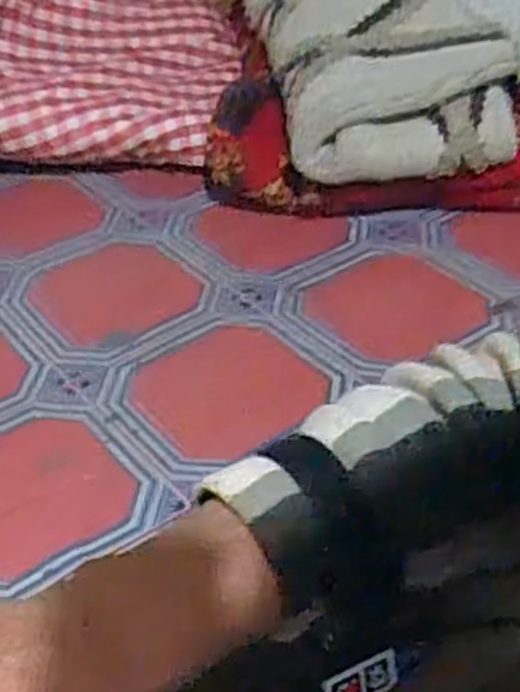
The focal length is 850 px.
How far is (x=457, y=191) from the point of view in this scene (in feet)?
2.628

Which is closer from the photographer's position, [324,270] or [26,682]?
[26,682]

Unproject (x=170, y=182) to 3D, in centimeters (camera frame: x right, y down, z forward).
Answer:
(-9.5, -16.8, 92.4)

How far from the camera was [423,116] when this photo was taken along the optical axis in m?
0.769

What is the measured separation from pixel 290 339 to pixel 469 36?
31.3cm

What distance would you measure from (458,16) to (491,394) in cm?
55.4

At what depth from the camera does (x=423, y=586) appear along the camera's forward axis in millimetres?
349

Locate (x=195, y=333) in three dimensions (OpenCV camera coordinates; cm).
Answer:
(-5.2, -0.8, 68.8)

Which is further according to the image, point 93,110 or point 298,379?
point 93,110

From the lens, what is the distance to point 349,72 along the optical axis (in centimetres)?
77.7

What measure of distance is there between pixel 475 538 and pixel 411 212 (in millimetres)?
531

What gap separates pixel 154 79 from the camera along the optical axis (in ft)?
3.157

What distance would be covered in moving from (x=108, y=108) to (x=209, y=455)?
458mm

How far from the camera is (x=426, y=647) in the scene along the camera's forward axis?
35.6cm

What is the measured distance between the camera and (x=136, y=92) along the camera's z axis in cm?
92.5

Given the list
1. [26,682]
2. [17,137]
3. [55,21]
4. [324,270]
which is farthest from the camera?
[55,21]

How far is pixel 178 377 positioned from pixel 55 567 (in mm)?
194

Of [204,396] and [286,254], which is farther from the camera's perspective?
[286,254]

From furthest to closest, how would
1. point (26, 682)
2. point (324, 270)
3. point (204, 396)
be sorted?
point (324, 270)
point (204, 396)
point (26, 682)

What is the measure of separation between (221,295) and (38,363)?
163mm

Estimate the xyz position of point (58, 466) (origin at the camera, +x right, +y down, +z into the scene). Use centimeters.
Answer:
(-13.9, 8.3, 57.9)

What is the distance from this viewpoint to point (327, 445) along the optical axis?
1.137 ft

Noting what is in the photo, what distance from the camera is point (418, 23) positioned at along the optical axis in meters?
0.809
